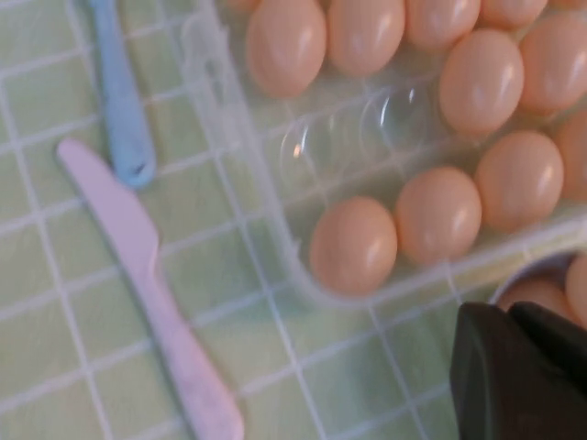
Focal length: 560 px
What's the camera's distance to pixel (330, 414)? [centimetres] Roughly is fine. 29
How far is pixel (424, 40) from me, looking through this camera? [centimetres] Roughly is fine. 31
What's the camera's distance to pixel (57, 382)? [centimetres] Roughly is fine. 28
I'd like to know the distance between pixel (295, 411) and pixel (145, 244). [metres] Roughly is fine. 0.12
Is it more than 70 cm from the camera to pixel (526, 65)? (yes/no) no
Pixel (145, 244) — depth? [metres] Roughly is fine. 0.29
